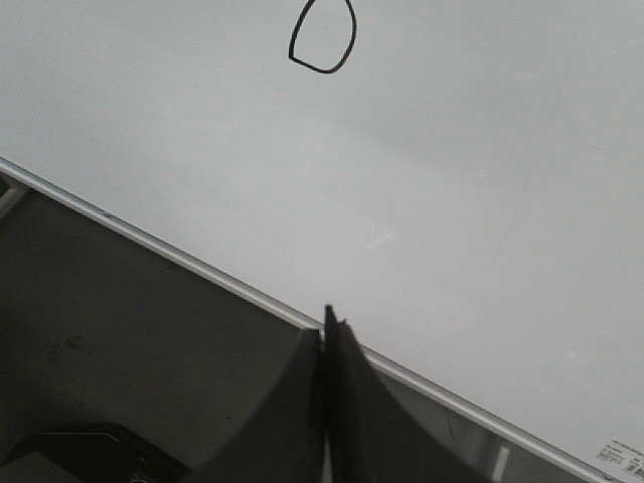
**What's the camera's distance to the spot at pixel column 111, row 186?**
roughly 50.1 cm

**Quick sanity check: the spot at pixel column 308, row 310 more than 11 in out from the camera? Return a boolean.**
true

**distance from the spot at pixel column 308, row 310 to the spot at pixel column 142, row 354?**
roughly 83.0 cm

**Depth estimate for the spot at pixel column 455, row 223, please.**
roughly 38.0 cm

